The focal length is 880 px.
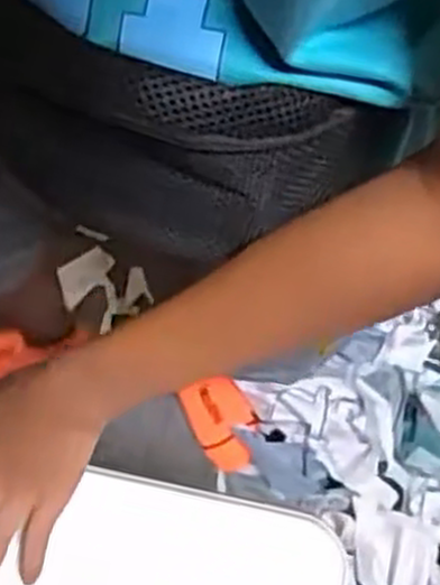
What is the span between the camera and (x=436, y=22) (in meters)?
0.380

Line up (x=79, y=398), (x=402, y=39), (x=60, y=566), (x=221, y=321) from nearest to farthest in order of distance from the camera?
(x=402, y=39) < (x=221, y=321) < (x=79, y=398) < (x=60, y=566)

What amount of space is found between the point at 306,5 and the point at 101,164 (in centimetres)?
17.8

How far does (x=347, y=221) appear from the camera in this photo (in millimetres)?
386

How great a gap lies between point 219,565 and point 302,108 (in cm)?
31.7

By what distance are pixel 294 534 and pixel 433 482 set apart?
2.459 feet

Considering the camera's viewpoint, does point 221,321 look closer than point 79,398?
Yes

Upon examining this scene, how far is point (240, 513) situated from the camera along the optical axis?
57.6cm

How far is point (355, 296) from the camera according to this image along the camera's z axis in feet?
1.267

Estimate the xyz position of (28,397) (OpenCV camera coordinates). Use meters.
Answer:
(-0.109, 0.060, 0.492)

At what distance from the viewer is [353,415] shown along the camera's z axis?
1.267 m

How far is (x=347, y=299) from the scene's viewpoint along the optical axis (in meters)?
0.389

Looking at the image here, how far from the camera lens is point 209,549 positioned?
56.5 centimetres

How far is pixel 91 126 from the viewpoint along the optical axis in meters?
0.447

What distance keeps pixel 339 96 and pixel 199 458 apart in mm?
1017

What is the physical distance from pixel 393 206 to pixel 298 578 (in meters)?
0.290

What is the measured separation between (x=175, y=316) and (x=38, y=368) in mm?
107

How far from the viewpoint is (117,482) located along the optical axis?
577 mm

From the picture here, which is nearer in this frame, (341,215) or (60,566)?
(341,215)

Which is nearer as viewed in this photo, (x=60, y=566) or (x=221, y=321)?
(x=221, y=321)

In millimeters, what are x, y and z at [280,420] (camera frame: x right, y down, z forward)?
(87, 189, 1281)

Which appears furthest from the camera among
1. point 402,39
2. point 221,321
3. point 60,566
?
point 60,566

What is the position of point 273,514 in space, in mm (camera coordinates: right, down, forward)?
(35, 147, 575)
